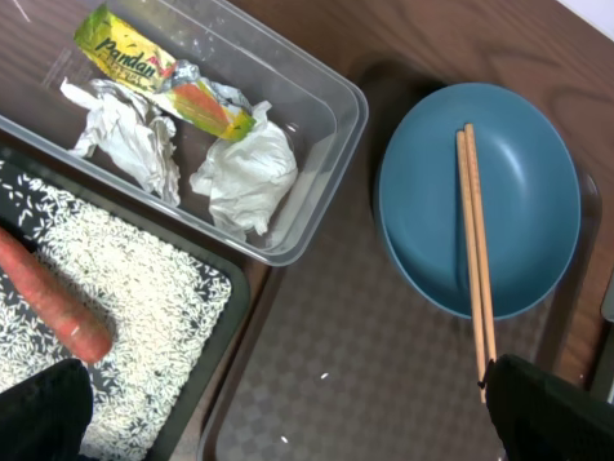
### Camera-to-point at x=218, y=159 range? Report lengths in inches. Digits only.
13

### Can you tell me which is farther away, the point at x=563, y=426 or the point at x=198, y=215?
point at x=198, y=215

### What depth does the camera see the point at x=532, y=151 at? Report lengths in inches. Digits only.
16

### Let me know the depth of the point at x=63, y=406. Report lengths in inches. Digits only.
3

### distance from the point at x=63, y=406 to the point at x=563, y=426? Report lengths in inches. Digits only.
4

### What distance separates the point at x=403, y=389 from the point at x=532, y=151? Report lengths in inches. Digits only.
10

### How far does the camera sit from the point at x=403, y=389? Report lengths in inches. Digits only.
15

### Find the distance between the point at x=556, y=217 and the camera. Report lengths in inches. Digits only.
16

